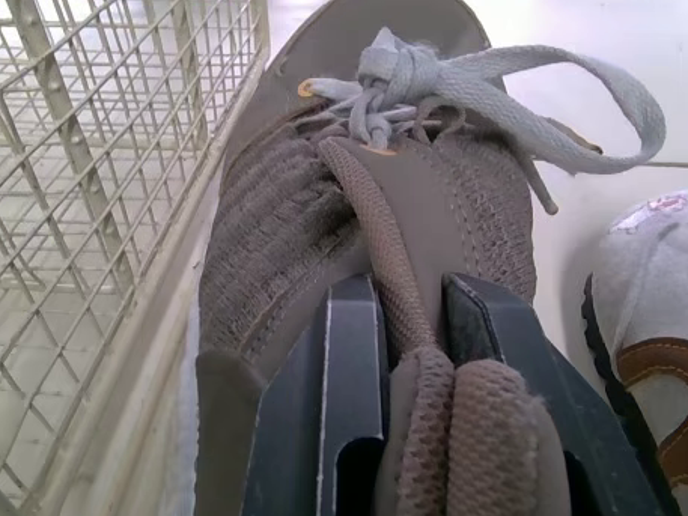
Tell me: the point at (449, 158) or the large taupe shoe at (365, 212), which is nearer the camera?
large taupe shoe at (365, 212)
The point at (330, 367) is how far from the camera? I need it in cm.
7.0
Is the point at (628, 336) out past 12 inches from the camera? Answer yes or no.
no
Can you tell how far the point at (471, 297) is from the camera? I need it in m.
0.084
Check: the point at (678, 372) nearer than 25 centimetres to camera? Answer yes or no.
yes
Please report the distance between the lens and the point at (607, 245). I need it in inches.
8.0
